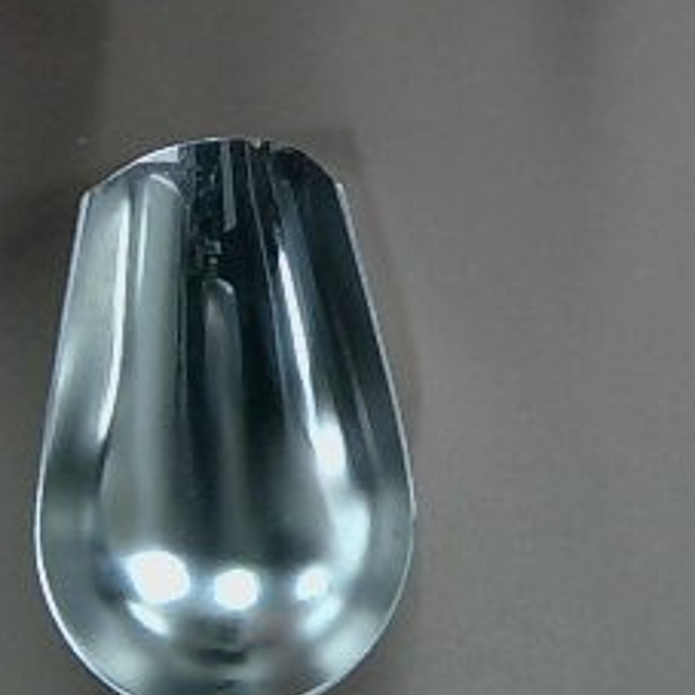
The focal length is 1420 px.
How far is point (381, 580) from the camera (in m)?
0.36
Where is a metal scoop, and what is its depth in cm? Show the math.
Position in the image: (228, 497)
Endpoints: (38, 540), (411, 540)
Size in pixels = 411 - 38 = 373 px
Real size ≈ 9.6 cm
Depth = focal length * real size / size in pixels = 1420 * 9.6 / 373 = 36.5 cm
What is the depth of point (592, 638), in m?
0.40
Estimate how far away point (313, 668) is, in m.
0.36
